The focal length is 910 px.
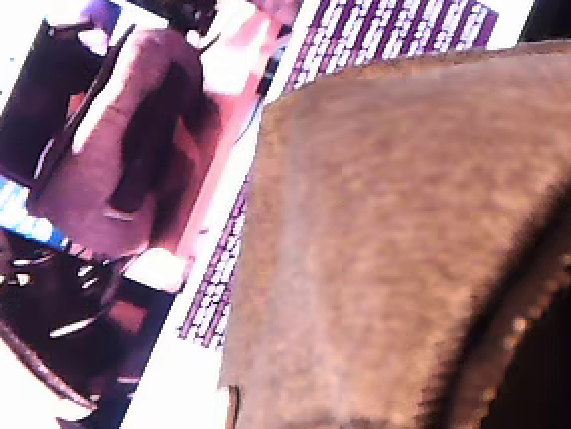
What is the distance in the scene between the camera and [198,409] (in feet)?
1.816

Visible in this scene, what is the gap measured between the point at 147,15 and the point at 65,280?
0.518ft

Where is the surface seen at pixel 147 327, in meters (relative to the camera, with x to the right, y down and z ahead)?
(-0.081, 0.067, 0.541)

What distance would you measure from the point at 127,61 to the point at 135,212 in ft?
0.281

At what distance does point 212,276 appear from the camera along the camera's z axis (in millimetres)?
551

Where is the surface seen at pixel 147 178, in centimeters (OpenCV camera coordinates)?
(-7.9, -2.1, 53.6)

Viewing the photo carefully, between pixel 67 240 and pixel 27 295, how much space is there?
0.037 meters

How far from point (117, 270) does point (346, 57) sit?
0.190 metres

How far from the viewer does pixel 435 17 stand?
0.581 metres

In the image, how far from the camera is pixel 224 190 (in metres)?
0.550

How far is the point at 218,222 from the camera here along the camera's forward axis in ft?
1.803

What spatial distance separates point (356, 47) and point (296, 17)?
0.042 meters

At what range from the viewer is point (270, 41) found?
55.1cm

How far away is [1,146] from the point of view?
51.4 centimetres

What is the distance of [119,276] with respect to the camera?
535 mm

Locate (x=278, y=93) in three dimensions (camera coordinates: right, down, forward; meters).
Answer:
(-0.004, -0.073, 0.555)

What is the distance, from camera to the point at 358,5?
565mm
